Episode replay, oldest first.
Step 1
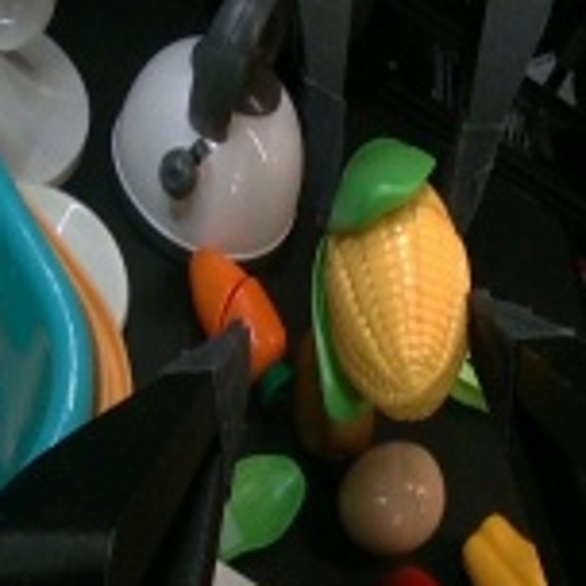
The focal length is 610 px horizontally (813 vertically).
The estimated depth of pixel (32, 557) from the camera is 7 centimeters.
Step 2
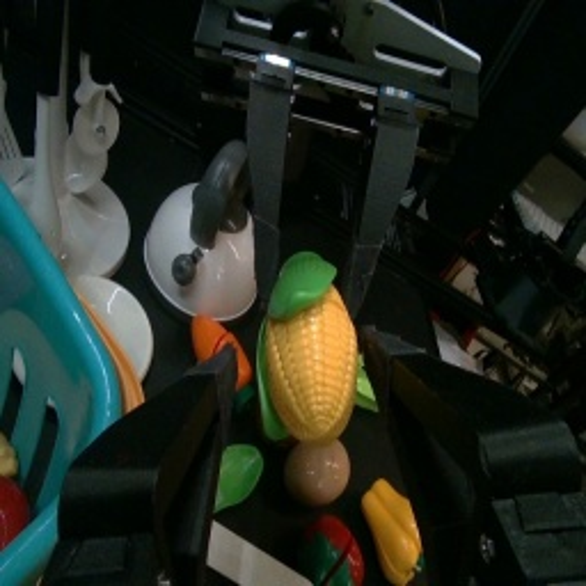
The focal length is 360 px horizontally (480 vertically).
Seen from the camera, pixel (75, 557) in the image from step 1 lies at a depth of 7 centimeters.
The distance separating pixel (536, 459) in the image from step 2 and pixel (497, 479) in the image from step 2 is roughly 1 centimeter.
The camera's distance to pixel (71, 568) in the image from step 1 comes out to 7 centimeters.
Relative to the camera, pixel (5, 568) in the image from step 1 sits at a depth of 7 centimeters.
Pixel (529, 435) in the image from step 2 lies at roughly 7 centimeters from the camera.
